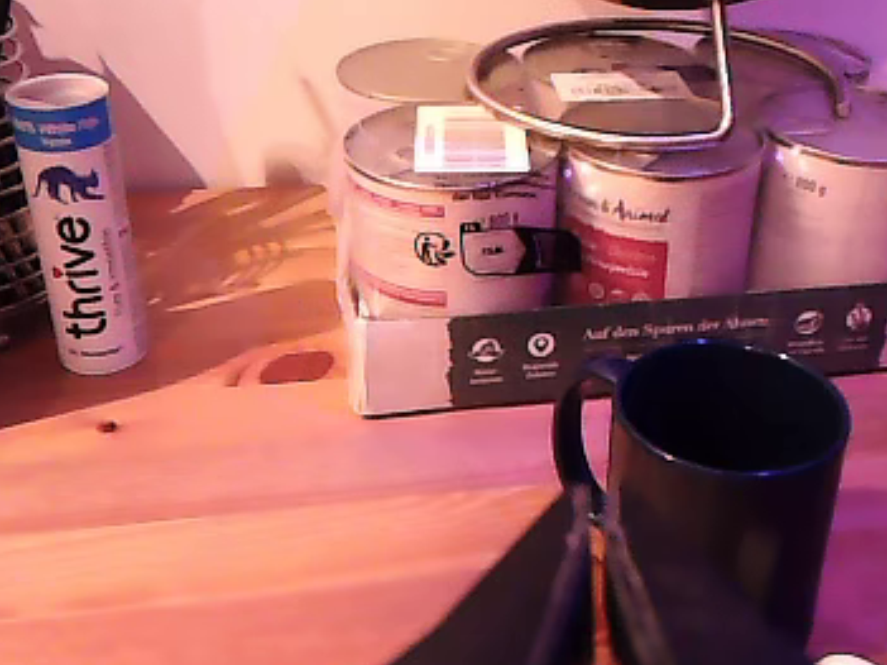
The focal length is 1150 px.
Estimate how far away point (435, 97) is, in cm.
57.4
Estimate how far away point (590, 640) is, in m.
0.120
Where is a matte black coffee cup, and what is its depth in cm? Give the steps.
Pixel: (729, 441)
Edge pixels: (586, 363), (829, 521)
Span in the image = √((829 - 586)² + (521 - 363)²) = 290 px
Actual span ≈ 10.7 cm
Depth = focal length × actual span / span in the image = 1150 × 10.7 / 290 = 42.4 cm
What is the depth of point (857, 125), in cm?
56.2
